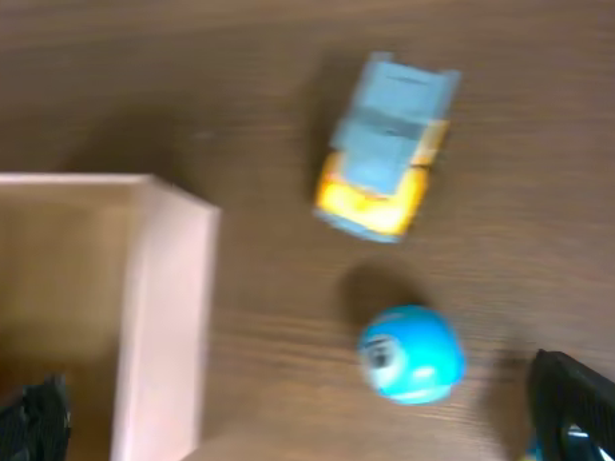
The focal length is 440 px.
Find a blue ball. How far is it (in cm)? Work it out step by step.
Pixel: (411, 354)
Edges: (395, 307), (427, 402)
Span in the image = √((427 - 395)² + (402 - 307)²) = 100 px
True span ≈ 5.7 cm
Distance from the camera = focal length · true span / span in the image = 440 · 5.7 / 100 = 25.1 cm
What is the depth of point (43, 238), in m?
0.380
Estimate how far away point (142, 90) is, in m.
0.377
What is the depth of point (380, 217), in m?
0.273
